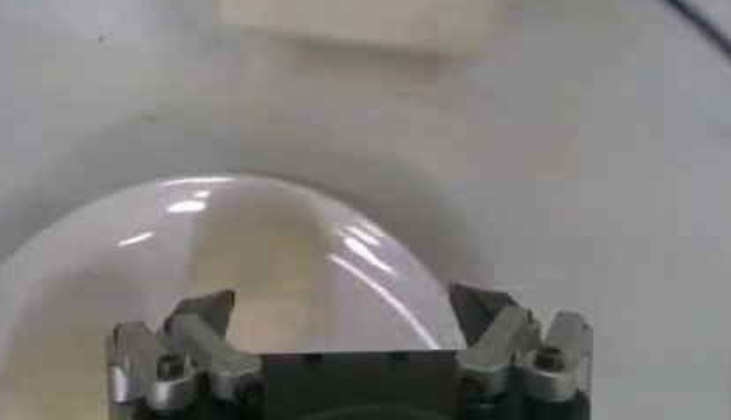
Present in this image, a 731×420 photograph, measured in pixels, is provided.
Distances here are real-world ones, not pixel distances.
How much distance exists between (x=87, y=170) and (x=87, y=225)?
42mm

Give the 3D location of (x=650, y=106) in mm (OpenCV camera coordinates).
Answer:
(186, -68, 388)

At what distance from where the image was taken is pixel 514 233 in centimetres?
36.9

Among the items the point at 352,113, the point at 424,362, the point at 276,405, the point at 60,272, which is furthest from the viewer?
the point at 352,113

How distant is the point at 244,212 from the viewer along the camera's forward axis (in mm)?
328

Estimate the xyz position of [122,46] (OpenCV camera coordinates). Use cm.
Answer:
(-14.8, -9.9, 33.9)

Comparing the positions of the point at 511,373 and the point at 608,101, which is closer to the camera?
the point at 511,373

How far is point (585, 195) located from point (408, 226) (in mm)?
116

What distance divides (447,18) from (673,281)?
0.964 ft

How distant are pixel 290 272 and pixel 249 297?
27 mm

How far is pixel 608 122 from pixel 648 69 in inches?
1.87

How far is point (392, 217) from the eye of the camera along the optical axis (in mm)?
358

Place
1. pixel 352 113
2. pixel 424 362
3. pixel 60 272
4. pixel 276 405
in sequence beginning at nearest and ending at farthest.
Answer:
pixel 276 405 < pixel 424 362 < pixel 60 272 < pixel 352 113

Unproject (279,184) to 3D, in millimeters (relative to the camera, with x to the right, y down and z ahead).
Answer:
(-48, -15, 325)

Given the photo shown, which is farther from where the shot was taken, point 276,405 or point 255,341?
point 255,341

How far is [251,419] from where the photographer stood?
14.8 cm

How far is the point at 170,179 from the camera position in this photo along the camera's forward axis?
315 mm

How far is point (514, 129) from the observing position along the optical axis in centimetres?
37.3

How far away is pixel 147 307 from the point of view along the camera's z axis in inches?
12.89

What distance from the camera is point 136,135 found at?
338 millimetres

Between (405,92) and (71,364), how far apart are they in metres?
0.251

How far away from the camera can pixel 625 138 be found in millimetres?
384
